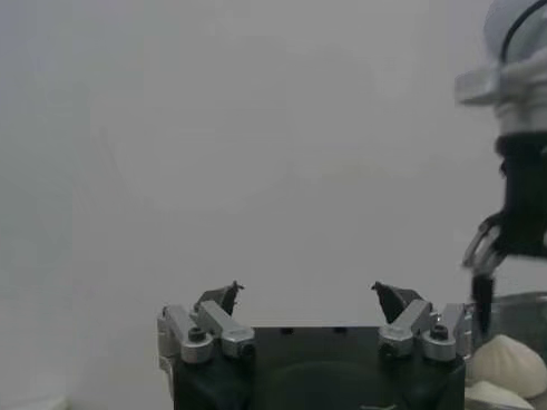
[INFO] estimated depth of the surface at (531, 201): 314mm
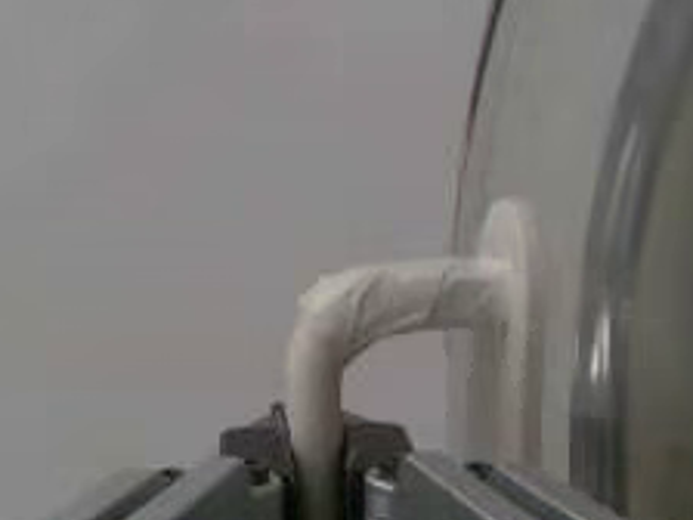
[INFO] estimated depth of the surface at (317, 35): 507mm
